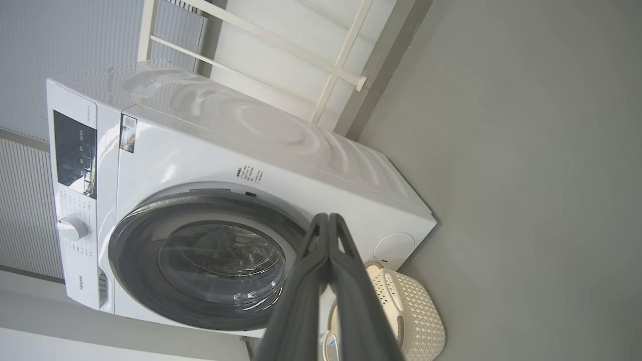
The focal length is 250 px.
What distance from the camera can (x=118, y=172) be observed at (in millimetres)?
434

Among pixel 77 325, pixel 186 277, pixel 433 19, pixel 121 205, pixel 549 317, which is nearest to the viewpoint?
pixel 549 317

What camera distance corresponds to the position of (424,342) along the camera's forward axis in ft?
1.430

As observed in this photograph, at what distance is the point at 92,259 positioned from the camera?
517 mm

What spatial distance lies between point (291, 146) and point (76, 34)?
4.041ft

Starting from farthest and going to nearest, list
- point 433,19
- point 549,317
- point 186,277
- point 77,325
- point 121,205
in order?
point 77,325, point 433,19, point 186,277, point 121,205, point 549,317

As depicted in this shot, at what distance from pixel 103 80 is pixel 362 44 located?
1.007 meters

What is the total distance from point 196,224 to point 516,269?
587mm

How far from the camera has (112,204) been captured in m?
0.463

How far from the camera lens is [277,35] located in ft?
3.169

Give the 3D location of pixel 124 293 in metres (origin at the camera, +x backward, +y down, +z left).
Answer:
(-0.568, 0.274, 0.467)

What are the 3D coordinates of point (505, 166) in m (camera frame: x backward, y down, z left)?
(-0.472, -0.024, -0.362)

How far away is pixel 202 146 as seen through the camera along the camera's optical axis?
1.390 ft

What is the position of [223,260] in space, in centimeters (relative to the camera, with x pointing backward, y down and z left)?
(-62.2, 20.8, 24.5)

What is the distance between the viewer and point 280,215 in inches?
17.99

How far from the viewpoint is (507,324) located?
1.264 feet

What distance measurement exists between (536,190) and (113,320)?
2.050 m

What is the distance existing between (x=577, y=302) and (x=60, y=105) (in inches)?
32.78

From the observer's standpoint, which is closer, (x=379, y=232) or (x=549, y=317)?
(x=549, y=317)

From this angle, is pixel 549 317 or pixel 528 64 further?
pixel 528 64

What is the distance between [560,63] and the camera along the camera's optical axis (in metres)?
0.420

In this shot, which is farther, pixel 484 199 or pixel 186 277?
pixel 186 277

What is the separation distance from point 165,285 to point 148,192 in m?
0.256
